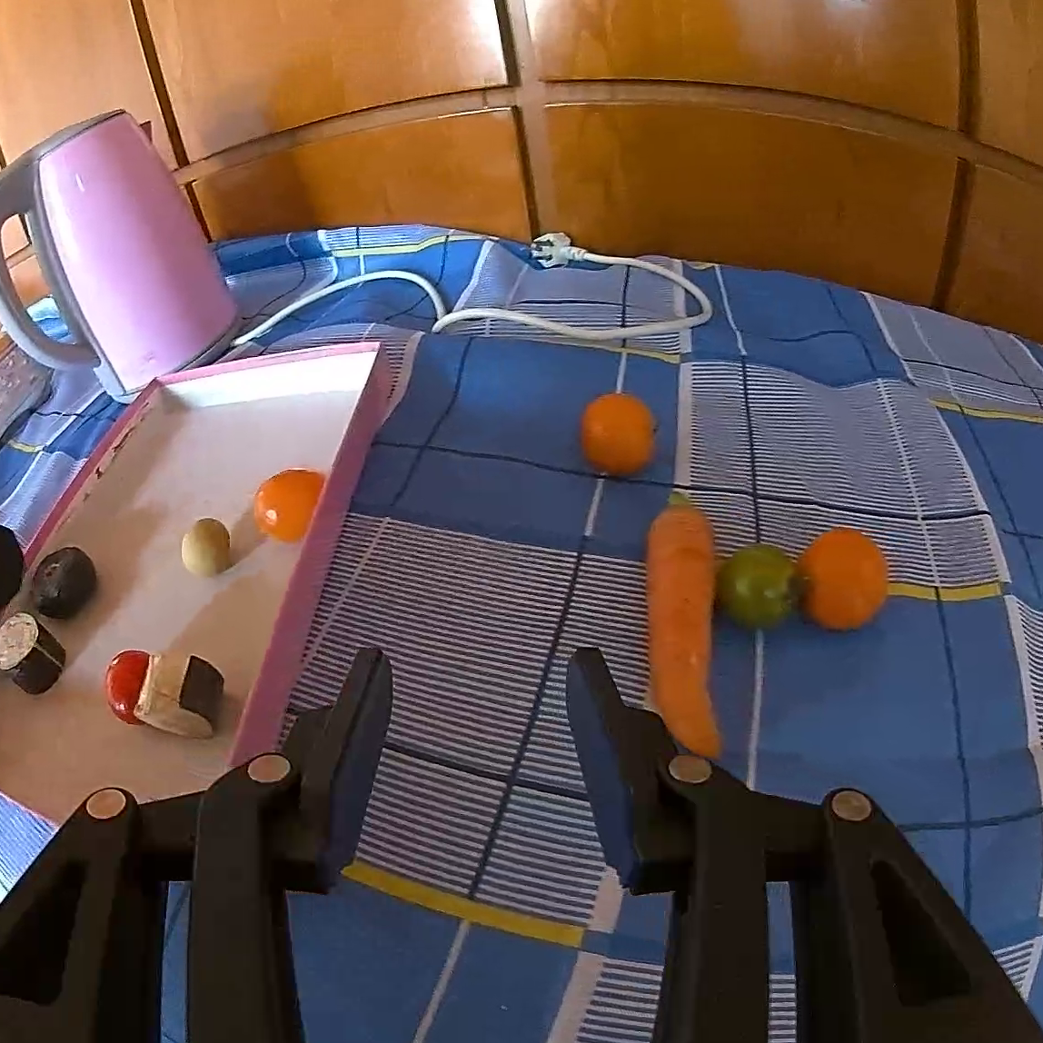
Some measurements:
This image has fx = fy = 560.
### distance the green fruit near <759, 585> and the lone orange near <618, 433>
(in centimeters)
9.8 cm.

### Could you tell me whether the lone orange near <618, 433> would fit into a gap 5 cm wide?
Yep.

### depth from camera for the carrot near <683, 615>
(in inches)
7.3 in.

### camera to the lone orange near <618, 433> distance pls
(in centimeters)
24.9 cm.

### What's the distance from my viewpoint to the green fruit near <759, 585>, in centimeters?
18.3 cm.

